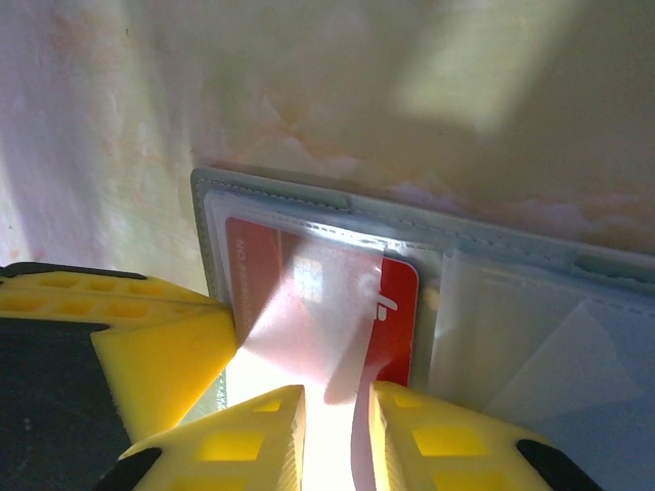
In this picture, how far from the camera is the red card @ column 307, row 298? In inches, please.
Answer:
Approximately 4in.
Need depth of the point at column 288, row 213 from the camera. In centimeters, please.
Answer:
I'd estimate 9cm.
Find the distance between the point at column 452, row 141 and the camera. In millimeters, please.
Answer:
70mm.
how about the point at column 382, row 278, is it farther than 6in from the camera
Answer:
no
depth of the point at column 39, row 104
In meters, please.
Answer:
0.19m or so.
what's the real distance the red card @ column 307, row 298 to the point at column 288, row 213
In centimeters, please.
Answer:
Around 2cm, point to point.
